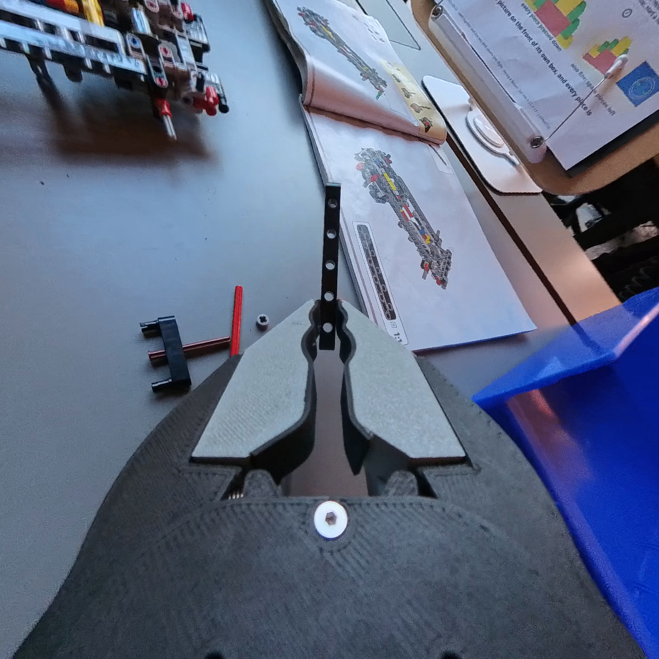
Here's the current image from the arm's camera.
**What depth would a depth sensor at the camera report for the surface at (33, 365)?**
122 millimeters

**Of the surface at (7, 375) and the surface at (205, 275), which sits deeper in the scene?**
the surface at (205, 275)

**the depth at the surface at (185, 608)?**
40 millimeters

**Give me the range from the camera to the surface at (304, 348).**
99 millimeters

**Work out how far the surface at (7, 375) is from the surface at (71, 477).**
51 millimeters

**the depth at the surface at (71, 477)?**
113 millimeters

